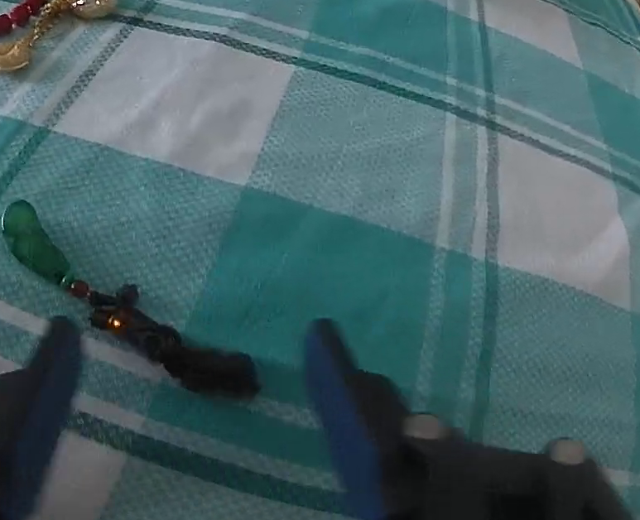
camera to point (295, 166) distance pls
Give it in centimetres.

about 18.5 centimetres

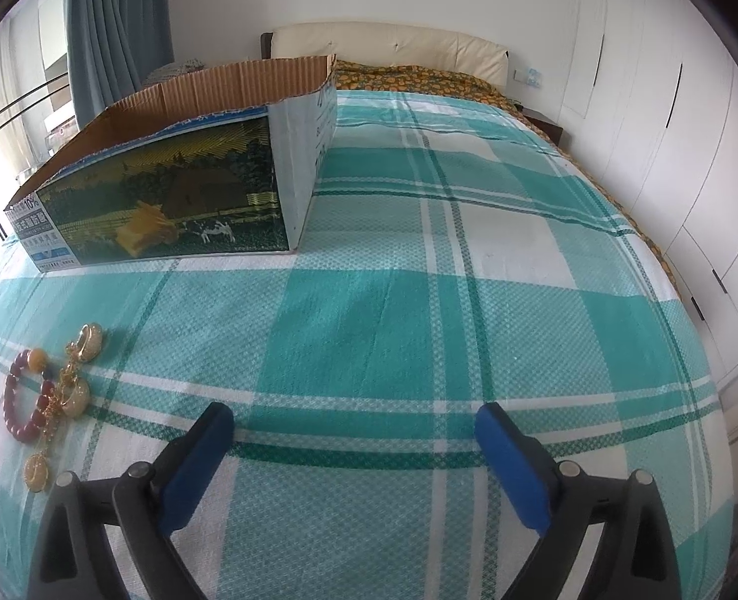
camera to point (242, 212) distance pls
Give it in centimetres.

about 14.4 centimetres

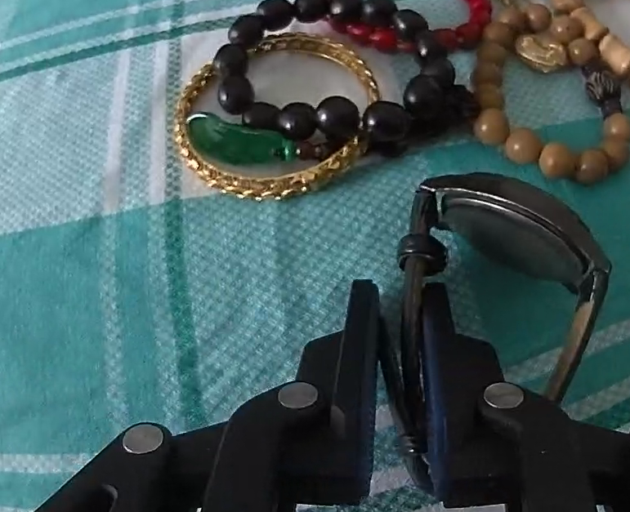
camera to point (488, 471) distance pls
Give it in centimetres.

about 7.0 centimetres

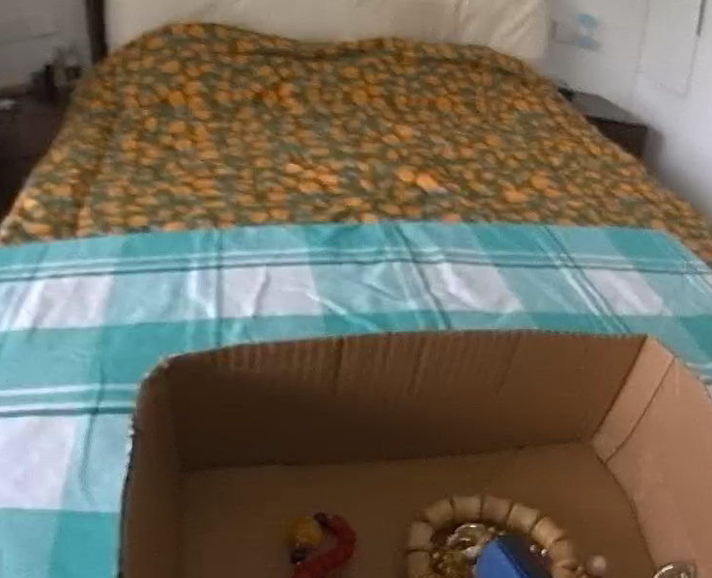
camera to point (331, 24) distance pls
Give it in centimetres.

about 196.3 centimetres

